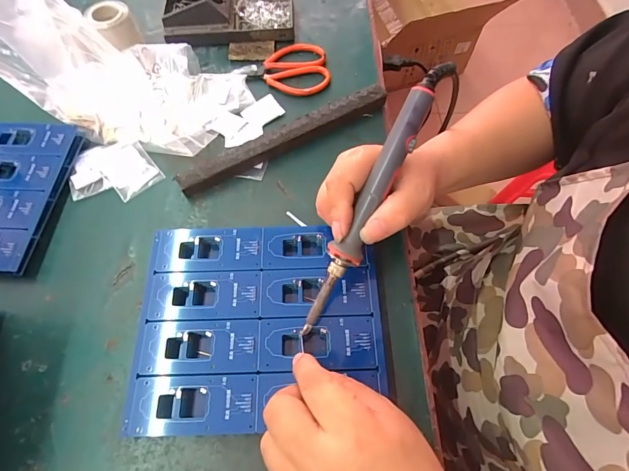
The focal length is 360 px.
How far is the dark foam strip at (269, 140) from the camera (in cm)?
38.2
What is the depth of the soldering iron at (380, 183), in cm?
27.2
